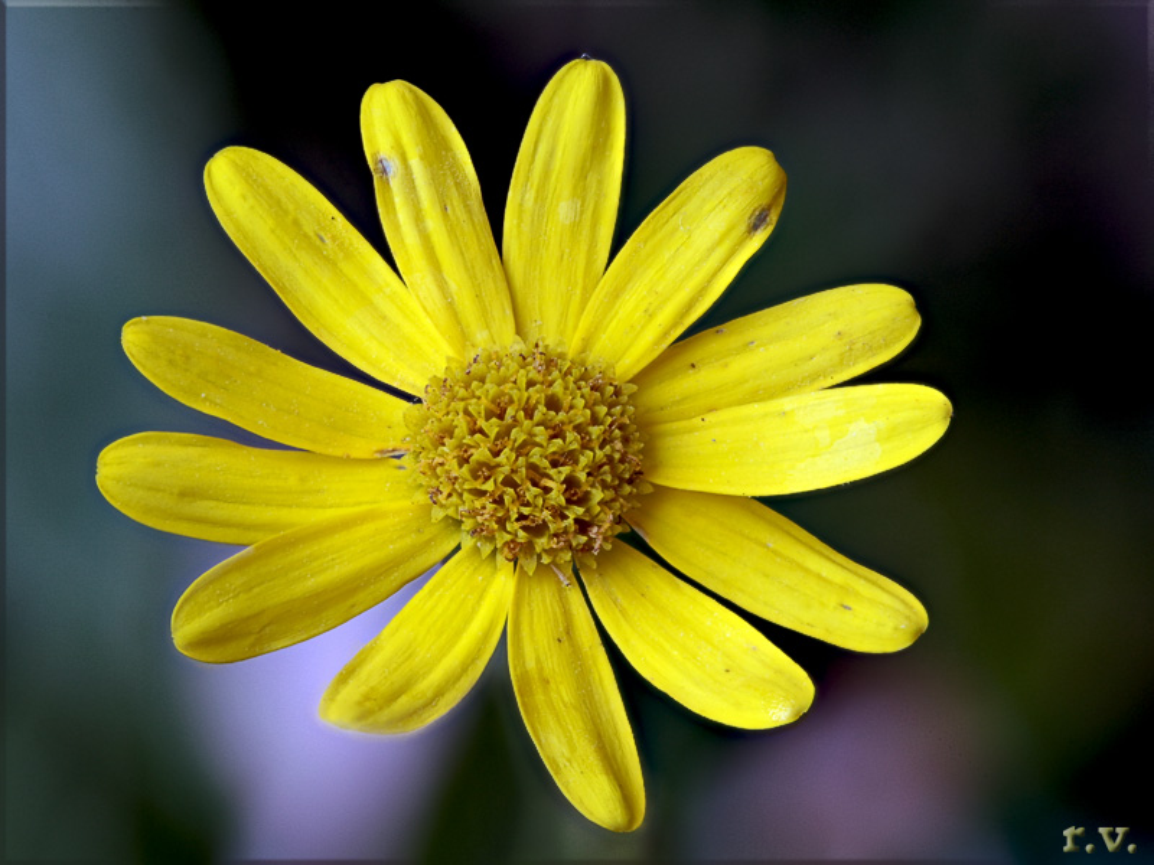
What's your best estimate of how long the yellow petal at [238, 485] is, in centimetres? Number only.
1.8
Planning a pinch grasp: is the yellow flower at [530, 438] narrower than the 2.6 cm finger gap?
nope
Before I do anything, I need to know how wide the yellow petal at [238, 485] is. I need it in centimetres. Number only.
0.6
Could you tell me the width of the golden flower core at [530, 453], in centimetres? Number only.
1.4
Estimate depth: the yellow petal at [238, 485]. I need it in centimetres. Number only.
7.0
